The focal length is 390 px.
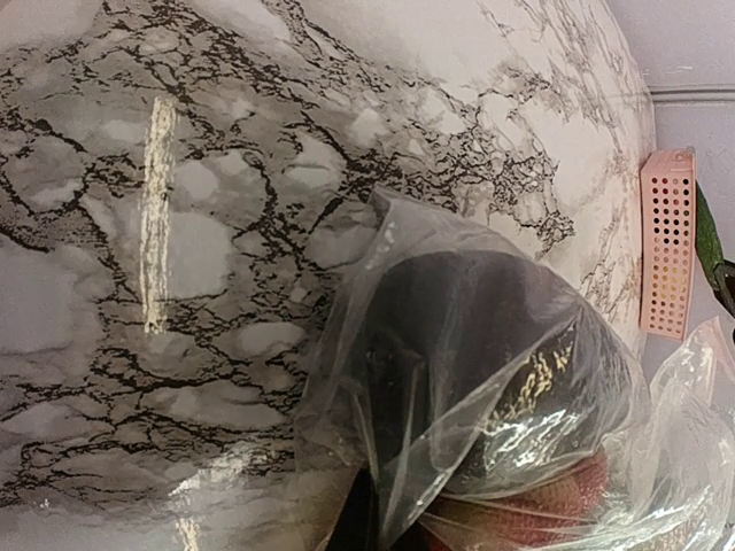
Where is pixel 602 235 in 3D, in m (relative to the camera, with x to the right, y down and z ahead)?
(0.207, -0.043, 0.310)

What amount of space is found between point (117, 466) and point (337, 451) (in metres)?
0.071

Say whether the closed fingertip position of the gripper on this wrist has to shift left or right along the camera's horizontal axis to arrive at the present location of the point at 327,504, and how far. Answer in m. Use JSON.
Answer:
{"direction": "left", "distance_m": 0.018}

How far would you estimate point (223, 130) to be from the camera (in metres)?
0.087

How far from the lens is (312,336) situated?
113 millimetres

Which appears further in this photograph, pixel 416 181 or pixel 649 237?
pixel 649 237

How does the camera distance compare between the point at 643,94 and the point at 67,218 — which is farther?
the point at 643,94

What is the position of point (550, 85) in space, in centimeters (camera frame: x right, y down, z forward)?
(11.5, -12.9, 21.4)

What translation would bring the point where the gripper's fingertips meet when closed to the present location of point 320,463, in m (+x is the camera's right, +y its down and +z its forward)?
(-0.019, 0.007, 0.027)

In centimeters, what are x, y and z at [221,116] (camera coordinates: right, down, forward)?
(-3.9, -4.2, 8.6)

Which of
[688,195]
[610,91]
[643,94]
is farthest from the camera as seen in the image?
[643,94]

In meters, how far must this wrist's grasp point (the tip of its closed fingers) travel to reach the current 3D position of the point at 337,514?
0.050

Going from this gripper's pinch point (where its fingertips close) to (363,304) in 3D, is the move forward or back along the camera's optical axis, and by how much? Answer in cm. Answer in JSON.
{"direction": "forward", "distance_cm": 2.8}

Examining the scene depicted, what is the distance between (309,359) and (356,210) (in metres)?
0.048

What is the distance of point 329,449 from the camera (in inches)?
4.74

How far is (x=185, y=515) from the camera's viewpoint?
0.088 metres

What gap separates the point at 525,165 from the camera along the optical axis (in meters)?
0.193

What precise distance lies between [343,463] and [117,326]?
3.44 inches

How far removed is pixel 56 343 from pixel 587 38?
1.373ft

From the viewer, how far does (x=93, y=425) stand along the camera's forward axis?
0.234 ft

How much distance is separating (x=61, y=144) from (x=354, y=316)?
0.308ft

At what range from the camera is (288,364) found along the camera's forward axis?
108mm

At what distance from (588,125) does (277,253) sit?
0.958 feet

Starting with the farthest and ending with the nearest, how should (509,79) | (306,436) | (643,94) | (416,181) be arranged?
(643,94)
(509,79)
(416,181)
(306,436)

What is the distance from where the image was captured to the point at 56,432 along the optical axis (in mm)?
65

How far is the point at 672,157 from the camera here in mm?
446

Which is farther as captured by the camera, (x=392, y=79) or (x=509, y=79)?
(x=509, y=79)
